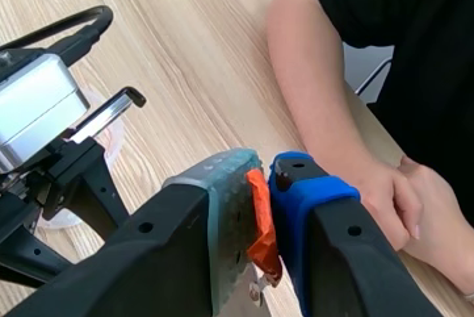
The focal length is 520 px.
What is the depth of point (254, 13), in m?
0.701
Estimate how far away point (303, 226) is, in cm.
10.3
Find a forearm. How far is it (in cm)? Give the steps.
Location: (305, 44)
Endpoints: (277, 81), (342, 62)
Size in the image = sqrt((342 - 277)^2 + (81 - 62)^2) = 68 px
Physical size: about 8.0 cm
Distance from the camera = focal length * physical size / size in the image = 520 * 8.0 / 68 = 61.2 cm
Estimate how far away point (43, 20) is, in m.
0.547
